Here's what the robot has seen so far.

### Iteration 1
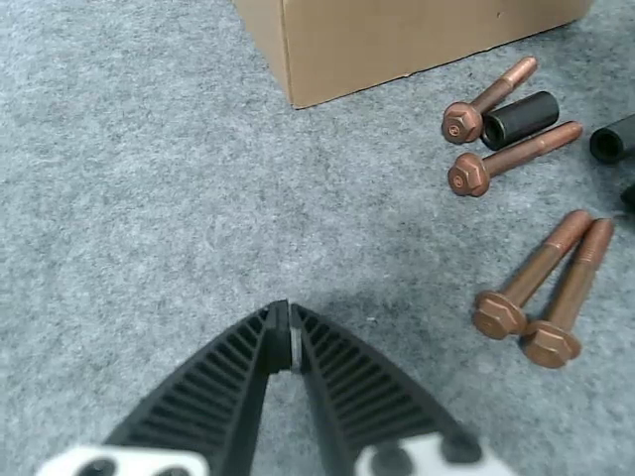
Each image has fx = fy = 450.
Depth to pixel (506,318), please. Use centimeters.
16.7 cm

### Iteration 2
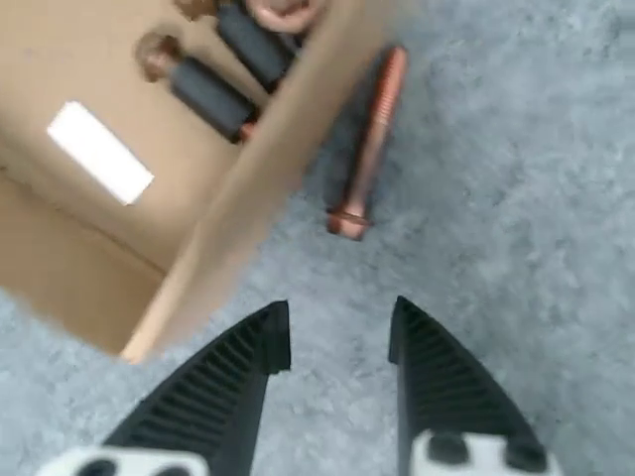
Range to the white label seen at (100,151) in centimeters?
19.6 cm

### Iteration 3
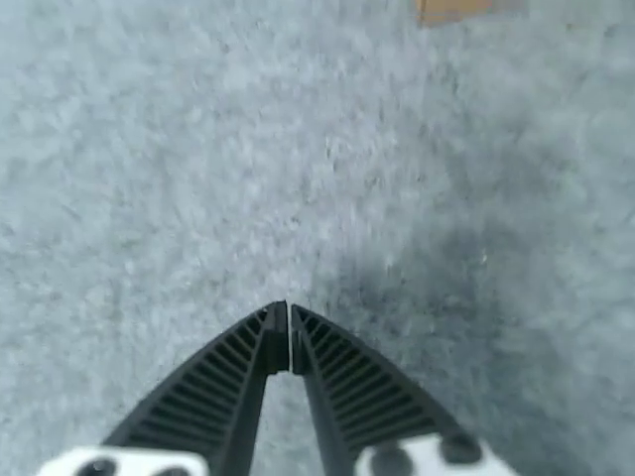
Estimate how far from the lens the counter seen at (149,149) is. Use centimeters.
20.4 cm
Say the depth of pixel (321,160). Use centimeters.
19.3 cm
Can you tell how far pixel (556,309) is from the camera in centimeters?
16.2 cm
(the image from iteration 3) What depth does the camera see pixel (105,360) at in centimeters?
17.6 cm
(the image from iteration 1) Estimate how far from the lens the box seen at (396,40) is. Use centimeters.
22.0 cm
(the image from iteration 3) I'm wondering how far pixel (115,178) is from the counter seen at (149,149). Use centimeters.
2.0 cm
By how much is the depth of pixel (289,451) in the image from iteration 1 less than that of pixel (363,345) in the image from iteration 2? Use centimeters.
2.7 cm
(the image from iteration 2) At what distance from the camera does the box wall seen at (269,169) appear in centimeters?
13.6 cm
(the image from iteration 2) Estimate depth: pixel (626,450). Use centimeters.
17.6 cm
